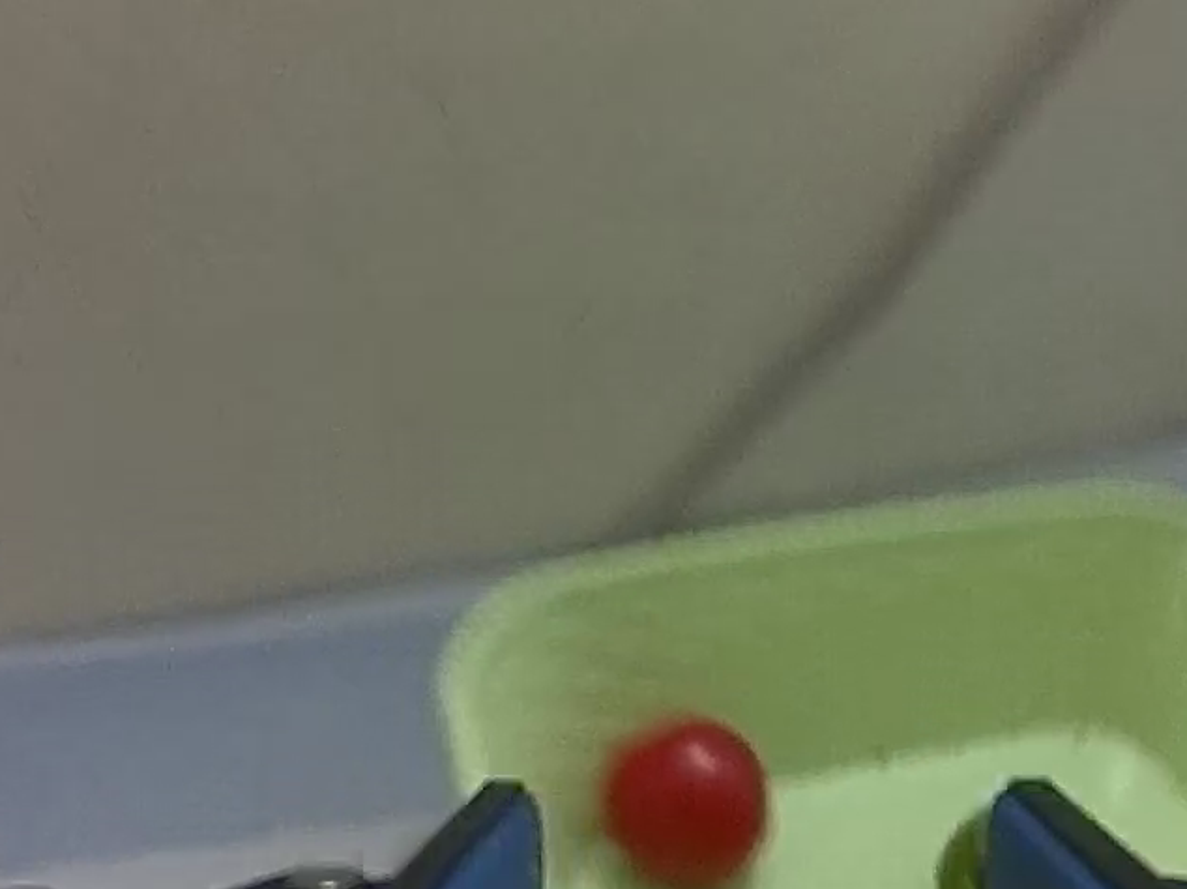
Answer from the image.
Query: After a horizontal flip (left swapped with right), which half of the image would the part of the green basket near (1122, 642) be in, left or right?
Result: Left
Query: If x were measured leftward from the right edge, which of the green basket near (1122, 642) and the image centre would have the higher x, the object or the centre?
Result: The centre
